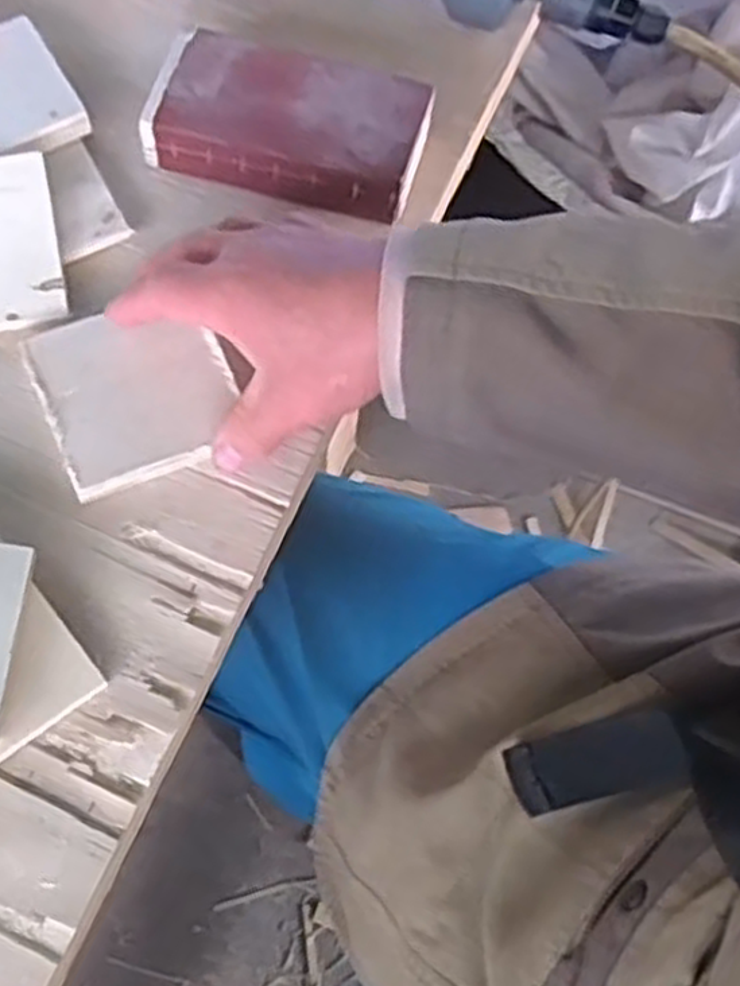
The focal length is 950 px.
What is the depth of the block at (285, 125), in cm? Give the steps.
Edge pixels: (150, 93), (422, 157)
Real size ≈ 15.3 cm
Size in the image = √((422 - 150)² + (157 - 93)²) = 279 px
Distance = focal length × real size / size in the image = 950 × 15.3 / 279 = 52.1 cm
